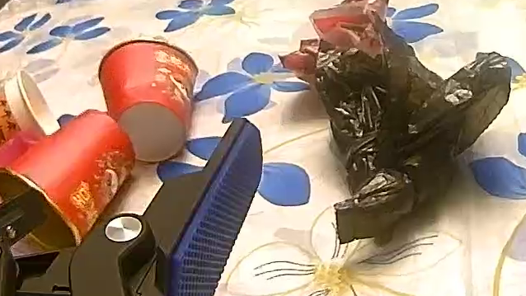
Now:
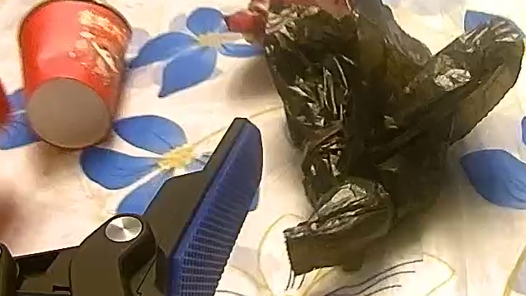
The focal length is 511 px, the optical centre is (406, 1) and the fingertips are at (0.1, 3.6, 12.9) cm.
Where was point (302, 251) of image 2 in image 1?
[347, 220]
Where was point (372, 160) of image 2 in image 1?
[399, 157]
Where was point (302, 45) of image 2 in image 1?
[345, 77]
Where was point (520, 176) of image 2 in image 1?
[515, 176]
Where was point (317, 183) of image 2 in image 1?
[357, 176]
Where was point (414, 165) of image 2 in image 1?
[430, 162]
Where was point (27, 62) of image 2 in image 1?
[110, 91]
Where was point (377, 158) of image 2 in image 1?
[403, 156]
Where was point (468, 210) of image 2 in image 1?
[474, 199]
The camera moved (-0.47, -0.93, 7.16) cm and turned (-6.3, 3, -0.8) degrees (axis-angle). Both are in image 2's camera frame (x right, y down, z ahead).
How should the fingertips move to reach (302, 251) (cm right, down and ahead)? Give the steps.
In image 1: (347, 220)
Lens distortion: large, but it has little effect on this depth
With the camera's turn undone = (347, 220) rotated by (6.3, -3, 0.8) degrees = (320, 157)
Shift in y = 157 - 251 = -94 px
Pixels from centre = 157 - 1 = 156 px
Depth = (focal length × move down - pixels from centre × move ahead) / shift = (511 × (-0.93) - 156 × 7.16) / (-94) = (-475.23 - 1116.96) / (-94) = -1592.19 / (-94) = 16.9 cm
Right of the camera ≈ -3.8 cm
Down from the camera ≈ 9.1 cm
From the fingertips = (right, down, depth) - fingertips = (-3.8, 9.1, 16.9) - (0.1, 3.6, 12.9) = (-3.9, 5.5, 4.0) cm
Between the fingers? no
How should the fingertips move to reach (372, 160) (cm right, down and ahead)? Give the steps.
In image 1: (399, 157)
Lens distortion: small
With the camera's turn undone = (399, 157) rotated by (6.3, -3, 0.8) degrees = (371, 97)
Shift in y = 97 - 160 = -63 px
Pixels from centre = 97 - 1 = 96 px
Depth = (focal length × move down - pixels from centre × move ahead) / shift = (511 × (-0.93) - 96 × 7.16) / (-63) = (-475.23 - 687.36) / (-63) = -1162.59 / (-63) = 18.5 cm
Right of the camera ≈ -1.3 cm
Down from the camera ≈ 5.9 cm
From the fingertips = (right, down, depth) - fingertips = (-1.3, 5.9, 18.5) - (0.1, 3.6, 12.9) = (-1.4, 2.3, 5.6) cm
Between the fingers? no
